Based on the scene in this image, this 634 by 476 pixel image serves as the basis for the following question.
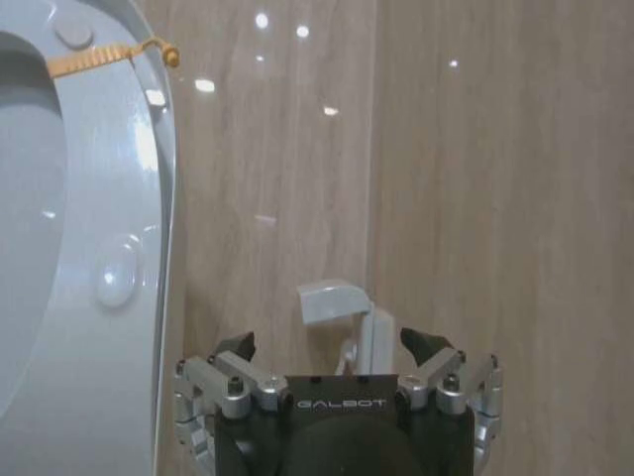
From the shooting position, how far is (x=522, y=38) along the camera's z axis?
34.5 cm

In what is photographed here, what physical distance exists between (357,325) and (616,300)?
1.177 feet

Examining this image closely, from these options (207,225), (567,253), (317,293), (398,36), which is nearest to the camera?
(567,253)

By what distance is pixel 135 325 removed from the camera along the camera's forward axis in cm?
23.9

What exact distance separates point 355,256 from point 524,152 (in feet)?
1.158

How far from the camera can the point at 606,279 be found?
250 mm

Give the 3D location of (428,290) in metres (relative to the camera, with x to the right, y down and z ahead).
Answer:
(0.163, 0.052, 0.479)

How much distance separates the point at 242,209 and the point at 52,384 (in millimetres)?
408

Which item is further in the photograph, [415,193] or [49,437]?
[415,193]

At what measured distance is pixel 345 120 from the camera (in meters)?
0.666

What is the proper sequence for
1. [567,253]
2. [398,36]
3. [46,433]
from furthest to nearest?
1. [398,36]
2. [567,253]
3. [46,433]

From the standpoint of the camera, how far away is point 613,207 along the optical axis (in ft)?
0.808

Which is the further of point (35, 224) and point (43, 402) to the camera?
point (35, 224)

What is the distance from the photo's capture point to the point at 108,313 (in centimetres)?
23.9

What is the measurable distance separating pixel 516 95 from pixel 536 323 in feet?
0.605

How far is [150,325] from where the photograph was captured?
0.790ft

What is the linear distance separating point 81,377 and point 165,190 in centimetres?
12.4

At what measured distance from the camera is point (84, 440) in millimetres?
222

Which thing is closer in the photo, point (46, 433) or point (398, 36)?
point (46, 433)

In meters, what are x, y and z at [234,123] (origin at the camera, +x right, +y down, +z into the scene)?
(-0.167, -0.175, 0.623)

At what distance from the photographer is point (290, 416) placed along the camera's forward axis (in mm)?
116

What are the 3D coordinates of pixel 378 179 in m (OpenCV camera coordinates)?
(0.123, -0.099, 0.667)

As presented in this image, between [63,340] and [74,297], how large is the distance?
2.4 cm
